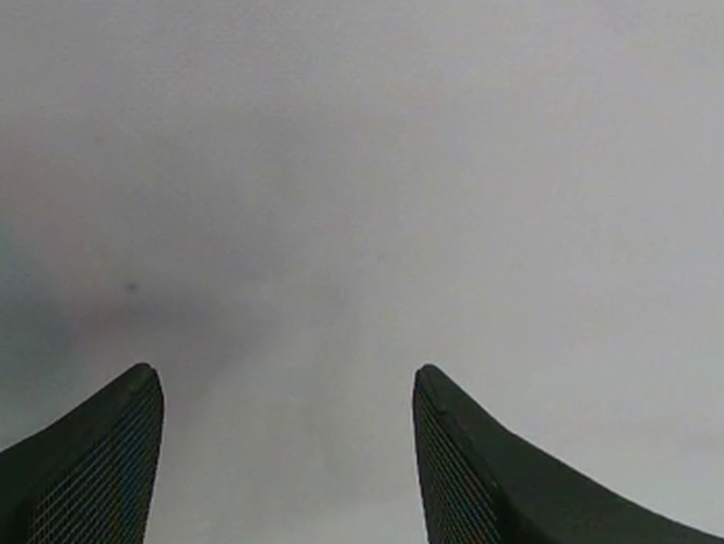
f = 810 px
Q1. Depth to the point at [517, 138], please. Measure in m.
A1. approx. 0.194m

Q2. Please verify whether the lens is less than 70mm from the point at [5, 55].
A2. no

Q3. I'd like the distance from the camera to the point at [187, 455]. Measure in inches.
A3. approx. 7.1in

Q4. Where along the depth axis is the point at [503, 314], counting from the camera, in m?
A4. approx. 0.207m

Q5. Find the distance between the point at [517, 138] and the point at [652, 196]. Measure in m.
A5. approx. 0.046m

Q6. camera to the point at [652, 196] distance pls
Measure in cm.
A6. approx. 21.5cm

